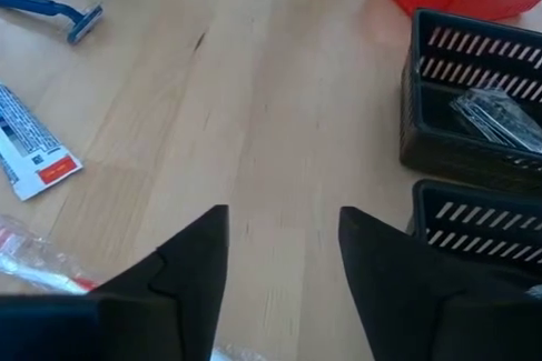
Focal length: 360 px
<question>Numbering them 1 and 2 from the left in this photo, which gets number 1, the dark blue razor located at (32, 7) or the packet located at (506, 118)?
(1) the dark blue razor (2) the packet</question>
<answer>(1)</answer>
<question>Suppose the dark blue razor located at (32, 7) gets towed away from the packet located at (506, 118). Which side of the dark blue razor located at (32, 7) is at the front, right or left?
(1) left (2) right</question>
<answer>(1)</answer>
